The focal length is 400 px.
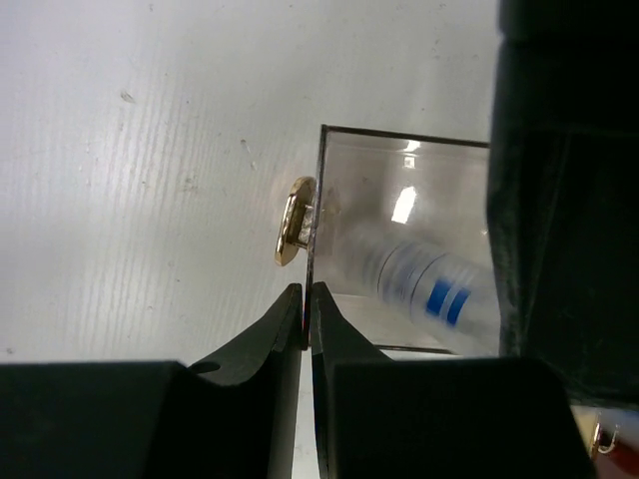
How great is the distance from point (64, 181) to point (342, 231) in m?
0.14

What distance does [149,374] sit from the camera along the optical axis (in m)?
0.04

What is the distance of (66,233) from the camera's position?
0.20m

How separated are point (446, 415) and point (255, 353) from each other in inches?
2.37

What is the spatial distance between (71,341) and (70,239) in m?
0.06

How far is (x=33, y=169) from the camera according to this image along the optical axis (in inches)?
7.74

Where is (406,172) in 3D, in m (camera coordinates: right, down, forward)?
(0.044, -0.036, 0.202)

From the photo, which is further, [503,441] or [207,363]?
[207,363]

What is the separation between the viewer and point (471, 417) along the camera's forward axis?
3.1 centimetres

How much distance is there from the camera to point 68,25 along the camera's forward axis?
186 mm

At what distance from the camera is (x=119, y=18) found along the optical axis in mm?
186

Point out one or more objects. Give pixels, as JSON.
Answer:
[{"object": "pen", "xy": [429, 289]}]

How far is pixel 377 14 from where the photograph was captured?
0.616ft

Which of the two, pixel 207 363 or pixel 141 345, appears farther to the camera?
pixel 141 345

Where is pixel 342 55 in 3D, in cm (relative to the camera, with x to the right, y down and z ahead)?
(1.0, -9.1, 19.1)

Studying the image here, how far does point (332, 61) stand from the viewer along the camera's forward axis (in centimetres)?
19.1

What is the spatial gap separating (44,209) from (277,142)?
0.408ft

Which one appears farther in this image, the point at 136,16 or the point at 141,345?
the point at 141,345
